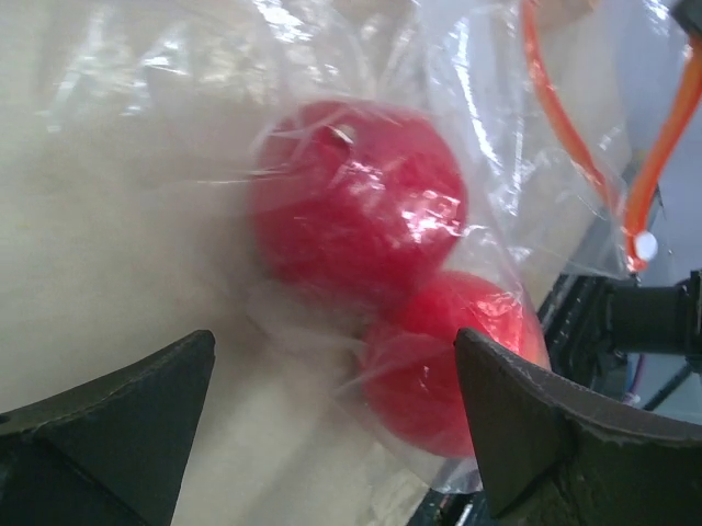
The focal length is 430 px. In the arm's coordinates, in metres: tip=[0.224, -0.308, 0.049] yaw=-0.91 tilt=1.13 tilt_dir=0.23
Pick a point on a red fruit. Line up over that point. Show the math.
Red fruit: at (359, 199)
Going straight down, the gripper lands at: (276, 335)
Offset right in the picture ≈ -0.008 m (as if seen from straight overhead; perspective puts the point's pixel right of the landing spot)
Offset up in the picture ≈ 0.043 m
Picture right, in the arm's axes = (cos(yaw), sin(yaw)) = (cos(-0.91), sin(-0.91)) = (0.614, -0.790)
Picture up, in the arm's axes = (-sin(yaw), cos(yaw)) = (0.790, 0.614)
Move = offset right × picture right + offset up × picture up = -0.008 × (0.614, -0.790) + 0.043 × (0.790, 0.614) = (0.029, 0.033) m
Goal = tip + move = (0.224, -0.308) + (0.029, 0.033) = (0.253, -0.275) m
Distance to move = √(0.029² + 0.033²) = 0.044 m
Lined up before moving (within 0.02 m)? 0.044 ≥ 0.02, so no
